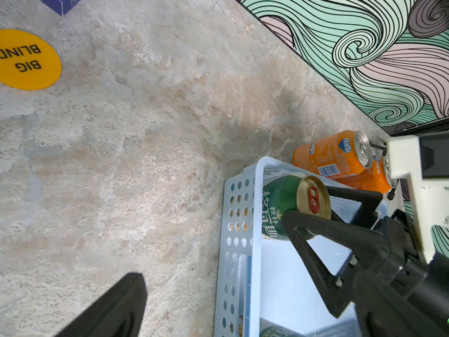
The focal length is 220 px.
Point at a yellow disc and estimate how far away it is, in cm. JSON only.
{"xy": [18, 57], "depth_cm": 18.3}
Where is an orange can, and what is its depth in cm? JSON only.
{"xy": [338, 157], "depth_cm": 31.9}
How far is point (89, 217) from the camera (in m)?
0.193
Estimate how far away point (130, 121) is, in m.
0.232
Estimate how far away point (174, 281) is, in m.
0.228
